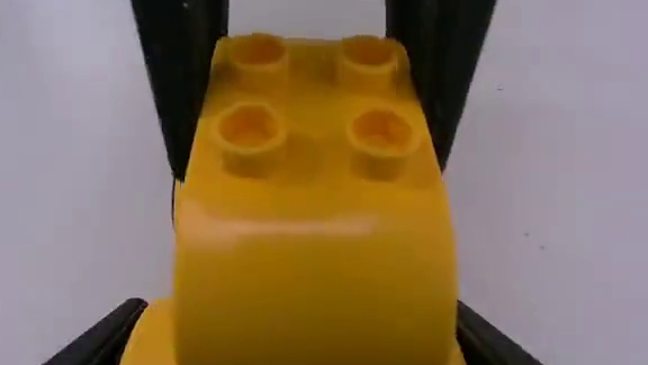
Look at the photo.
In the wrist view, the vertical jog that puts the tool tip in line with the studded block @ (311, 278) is 1.4 inches up.
